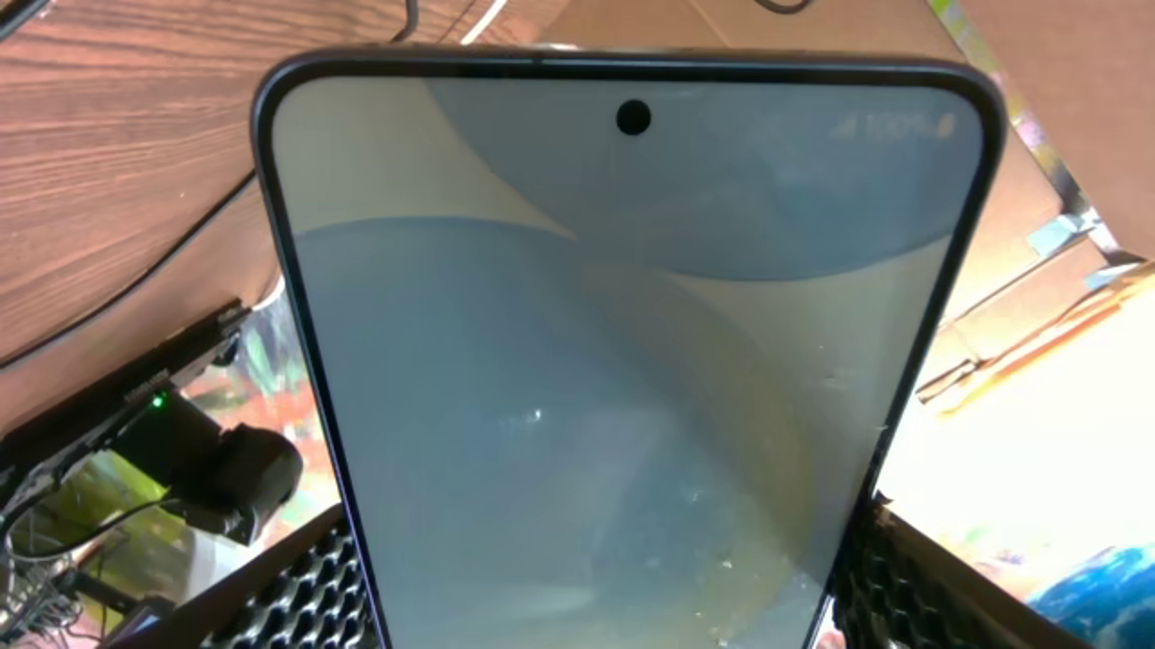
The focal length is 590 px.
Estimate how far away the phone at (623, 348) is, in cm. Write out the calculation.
Actual size ≈ 7.5 cm
Endpoints: (305, 348), (924, 348)
Size in the image = 924 - 305 = 619 px
Distance = focal length × actual size / size in the image = 590 × 7.5 / 619 = 7.1 cm
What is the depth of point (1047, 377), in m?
0.944
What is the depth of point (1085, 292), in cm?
88.1
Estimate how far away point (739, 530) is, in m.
0.084
